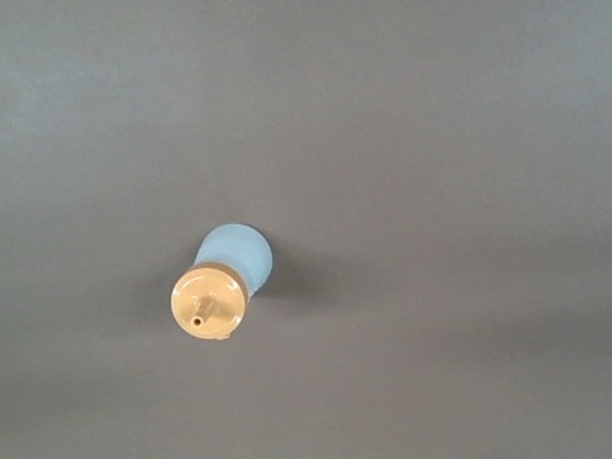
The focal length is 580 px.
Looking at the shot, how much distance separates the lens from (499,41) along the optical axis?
52.5cm

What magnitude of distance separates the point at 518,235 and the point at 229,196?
0.28 m

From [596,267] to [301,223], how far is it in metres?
0.29

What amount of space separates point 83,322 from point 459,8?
464 millimetres

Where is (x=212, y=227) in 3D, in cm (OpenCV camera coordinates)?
(-8.9, -0.1, 56.3)

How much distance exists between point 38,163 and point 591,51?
0.52 meters

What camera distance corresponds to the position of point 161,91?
0.55 m

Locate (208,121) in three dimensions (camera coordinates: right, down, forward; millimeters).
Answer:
(-90, -99, 548)

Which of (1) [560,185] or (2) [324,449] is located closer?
(1) [560,185]

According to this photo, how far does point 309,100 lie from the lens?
1.775 ft

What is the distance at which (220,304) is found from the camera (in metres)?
0.41

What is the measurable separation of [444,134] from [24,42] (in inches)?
15.35

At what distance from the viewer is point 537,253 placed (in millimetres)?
552

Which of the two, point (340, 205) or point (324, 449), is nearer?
point (340, 205)

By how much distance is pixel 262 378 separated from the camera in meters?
0.59

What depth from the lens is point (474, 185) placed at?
546 mm

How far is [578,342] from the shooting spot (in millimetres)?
564

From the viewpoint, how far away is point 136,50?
1.776ft

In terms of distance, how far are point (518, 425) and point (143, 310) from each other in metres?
0.40

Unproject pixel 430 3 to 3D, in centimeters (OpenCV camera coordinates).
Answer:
(11.0, -19.7, 52.4)

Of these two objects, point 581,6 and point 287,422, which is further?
point 287,422
